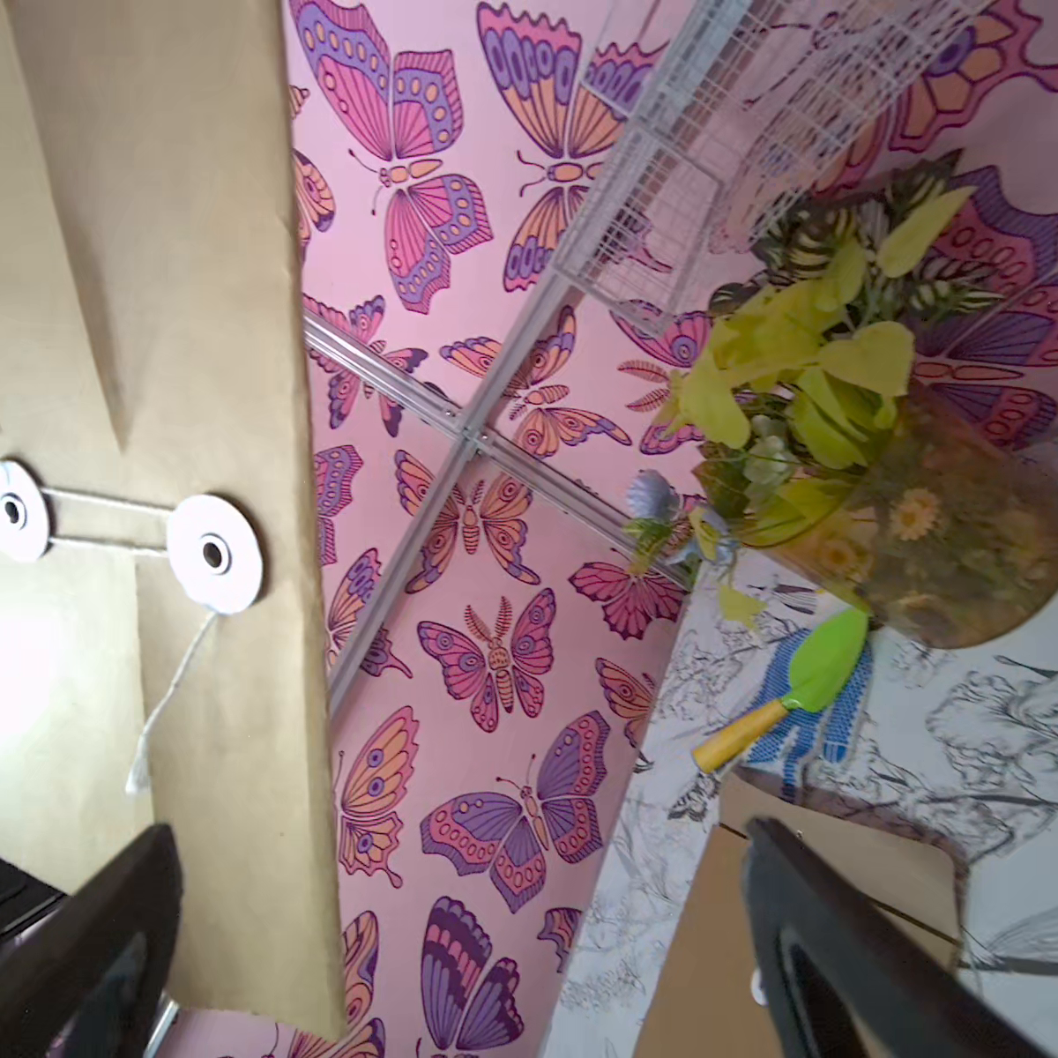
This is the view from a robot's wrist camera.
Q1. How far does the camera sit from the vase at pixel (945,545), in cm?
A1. Close to 40 cm.

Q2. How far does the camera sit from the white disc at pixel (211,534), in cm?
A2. Close to 11 cm.

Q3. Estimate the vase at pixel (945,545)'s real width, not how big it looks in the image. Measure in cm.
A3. Something like 15 cm.

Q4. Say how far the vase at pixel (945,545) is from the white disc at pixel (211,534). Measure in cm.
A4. The distance is about 48 cm.

